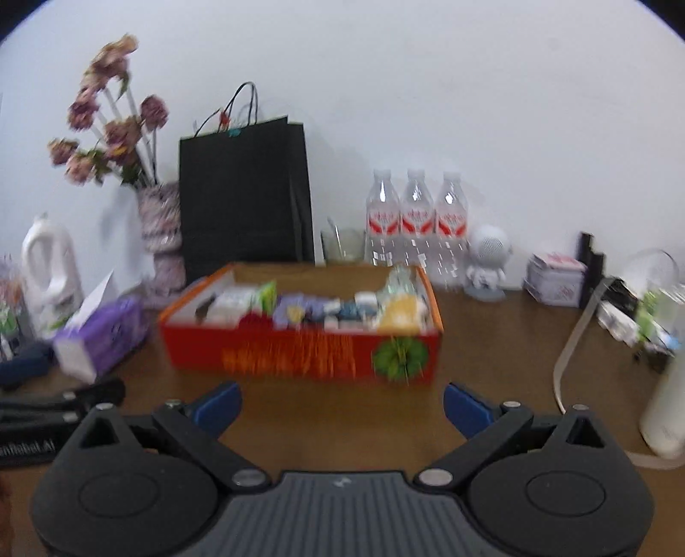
> Let me know the depth of the spot at [448, 184]. Don't use digits.
Five hundred twenty millimetres
> Which of the two, the spot at [129, 253] or the spot at [397, 157], is further from the camera?
The spot at [129, 253]
> Estimate how far the spot at [538, 153] lies from the spot at [129, 253] in the physical scene. Don't use digits.
One thousand fifty-six millimetres
> The spot at [243, 49] is how far from the camera? Don't use digits.
Four hundred ninety-four millimetres
> how far away is the spot at [538, 153] from the camera in this shot
Don't use digits.
Four hundred seventy-five millimetres
> The spot at [135, 92] — depth? Don't use digits.
Five hundred sixty-six millimetres
